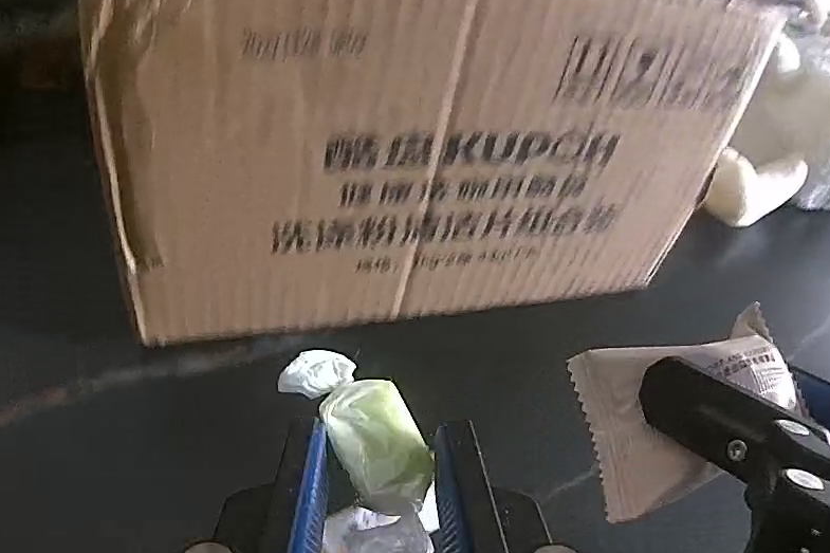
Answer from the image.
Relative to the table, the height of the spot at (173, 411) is 0.0 centimeters.
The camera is 20.1 centimeters above the table.
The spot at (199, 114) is 10.5 centimeters above the table.
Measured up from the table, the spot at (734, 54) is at 13.2 centimeters.
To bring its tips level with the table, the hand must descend 8.5 centimeters.
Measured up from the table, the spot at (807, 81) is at 8.0 centimeters.
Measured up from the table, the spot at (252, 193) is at 7.5 centimeters.
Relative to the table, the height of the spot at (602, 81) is 11.6 centimeters.
